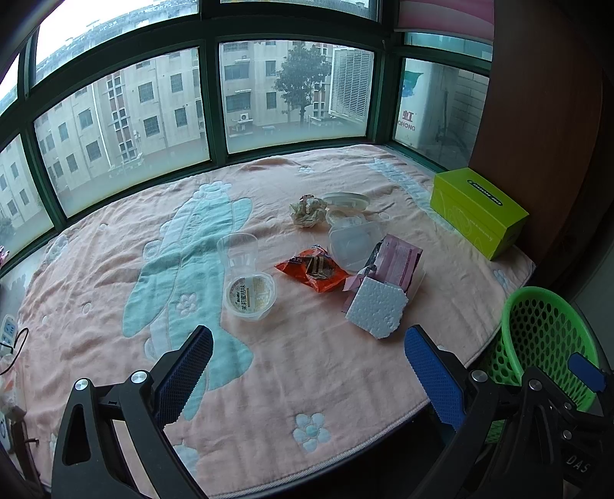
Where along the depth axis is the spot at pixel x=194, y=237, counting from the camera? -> 413 millimeters
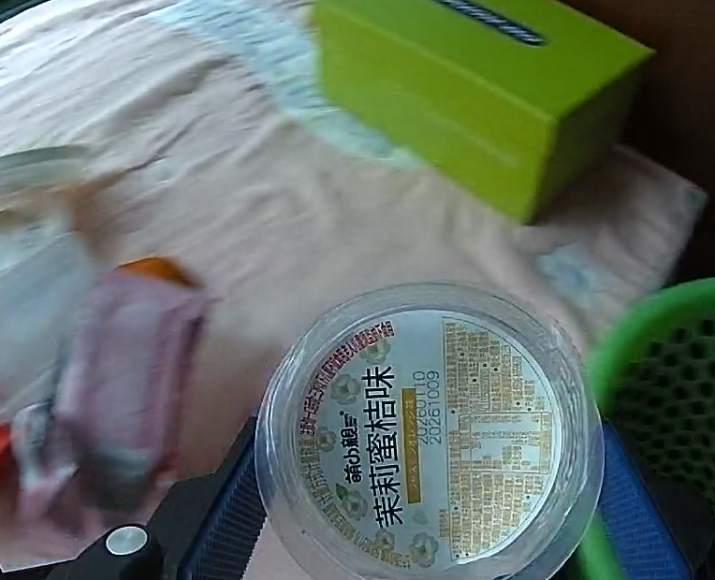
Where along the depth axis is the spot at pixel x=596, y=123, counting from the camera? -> 339 millimeters
